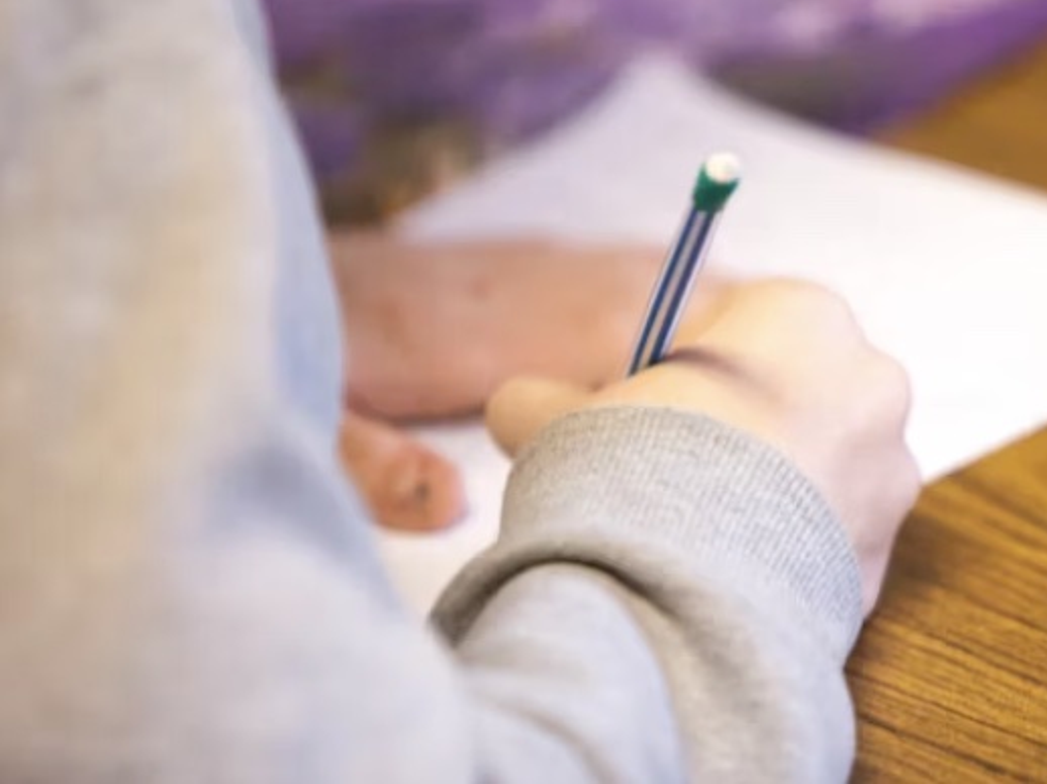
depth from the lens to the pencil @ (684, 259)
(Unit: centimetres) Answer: Around 65.0 centimetres.
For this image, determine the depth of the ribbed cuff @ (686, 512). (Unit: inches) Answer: Around 23.3 inches.
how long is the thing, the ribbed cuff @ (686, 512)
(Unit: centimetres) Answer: Around 7.7 centimetres.
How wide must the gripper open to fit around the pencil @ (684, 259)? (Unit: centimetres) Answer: Around 0.8 centimetres.
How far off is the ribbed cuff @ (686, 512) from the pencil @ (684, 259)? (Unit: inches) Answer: Around 3.2 inches.
